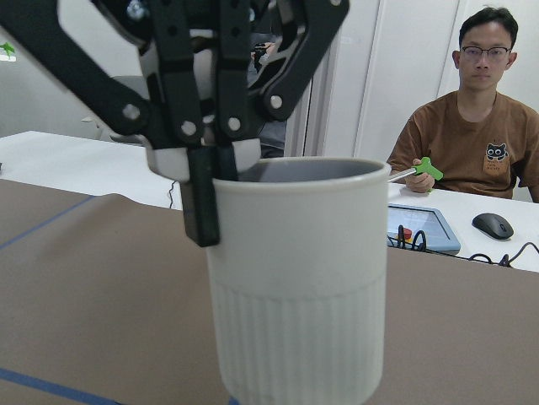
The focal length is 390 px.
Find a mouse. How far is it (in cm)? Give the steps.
Pixel: (494, 225)
Edges: (477, 215), (511, 235)
Span in pixels = √((511 - 477)² + (235 - 215)²) = 39 px
True span ≈ 9.4 cm
Distance from the camera = focal length × true span / span in pixels = 390 × 9.4 / 39 = 94.0 cm
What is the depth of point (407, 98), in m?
2.36
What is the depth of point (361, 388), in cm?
16.4
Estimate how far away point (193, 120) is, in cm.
14.4
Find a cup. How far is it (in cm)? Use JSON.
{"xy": [296, 265], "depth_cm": 14.5}
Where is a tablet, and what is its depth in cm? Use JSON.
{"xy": [416, 218], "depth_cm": 96.4}
